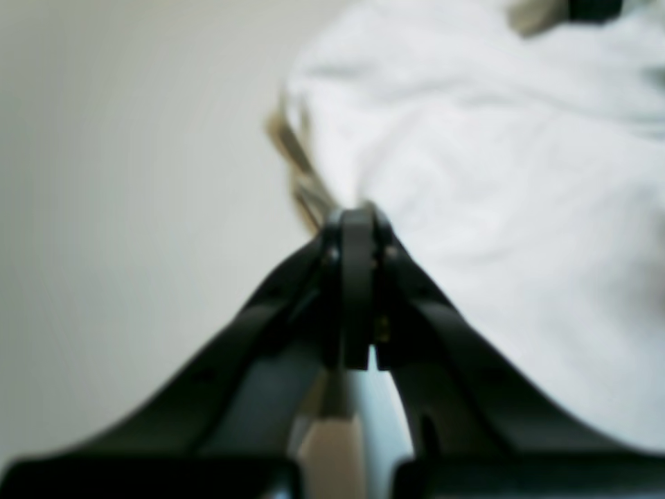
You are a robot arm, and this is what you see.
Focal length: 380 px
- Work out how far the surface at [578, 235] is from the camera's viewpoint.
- It's roughly 6.1 inches from the lens.
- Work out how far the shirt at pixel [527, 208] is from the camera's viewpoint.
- It's roughly 6.3 inches from the lens.
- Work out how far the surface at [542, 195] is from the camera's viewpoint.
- It's roughly 6.4 inches from the lens.
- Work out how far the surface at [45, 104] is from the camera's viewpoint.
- It's roughly 6.8 inches from the lens.
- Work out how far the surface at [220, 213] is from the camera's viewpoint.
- It's roughly 6.1 inches from the lens.
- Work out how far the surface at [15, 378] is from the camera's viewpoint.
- It's roughly 5.0 inches from the lens.
